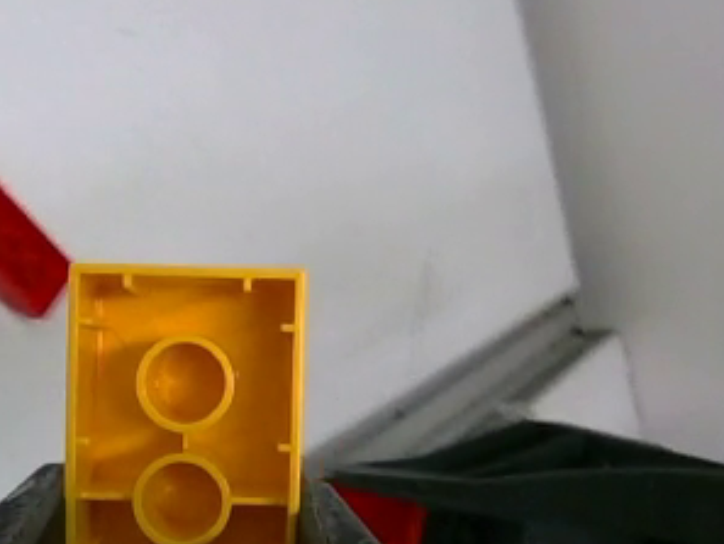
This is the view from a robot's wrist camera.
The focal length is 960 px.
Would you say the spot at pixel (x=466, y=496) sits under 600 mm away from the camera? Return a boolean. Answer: True
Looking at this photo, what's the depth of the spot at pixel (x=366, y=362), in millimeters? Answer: 642 mm
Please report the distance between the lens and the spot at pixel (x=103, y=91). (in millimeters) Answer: 494 mm
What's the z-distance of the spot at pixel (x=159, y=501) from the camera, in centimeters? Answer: 12.9 cm
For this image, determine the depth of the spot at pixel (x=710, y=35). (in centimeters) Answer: 84.0 cm
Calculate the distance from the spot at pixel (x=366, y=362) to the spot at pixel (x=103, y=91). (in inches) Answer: 9.9 in
